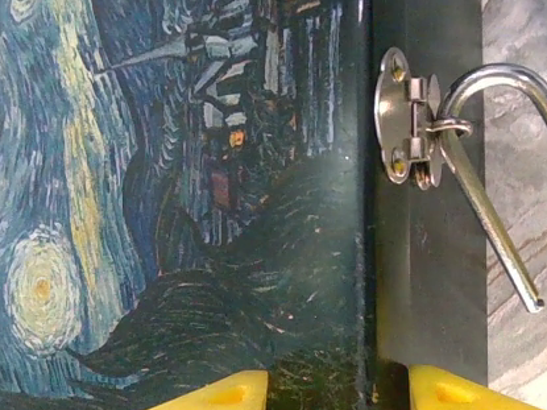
Operator: What's the depth to the spot at x=298, y=234?
Options: 21 centimetres | 14 centimetres | 6 centimetres | 9 centimetres
Robot: 9 centimetres
Operator: how much further is the spot at x=81, y=344 than the spot at x=376, y=313 from the cam
Options: 2 centimetres | 4 centimetres
Robot: 4 centimetres
Operator: the depth at the spot at x=355, y=247?
Options: 8 centimetres | 16 centimetres
Robot: 8 centimetres
Operator: What depth would a depth sensor at the camera report for the spot at x=396, y=259?
Options: 2 centimetres | 18 centimetres | 9 centimetres | 4 centimetres
Robot: 9 centimetres
Operator: Estimate the camera's range to the spot at x=124, y=330.
Options: 5 centimetres | 11 centimetres | 3 centimetres | 7 centimetres
Robot: 11 centimetres
Operator: Estimate how far from the lens the spot at x=417, y=36 is.
Options: 10 centimetres | 6 centimetres
Robot: 10 centimetres
Operator: Could you work out the distance between the spot at x=81, y=344 and the spot at x=417, y=36?
Options: 5 centimetres | 2 centimetres | 3 centimetres | 10 centimetres
Robot: 10 centimetres
Operator: How far apart are the spot at x=298, y=234 and the spot at x=355, y=247 in real space, point to point? Roughly is fine.
Robot: 1 centimetre.
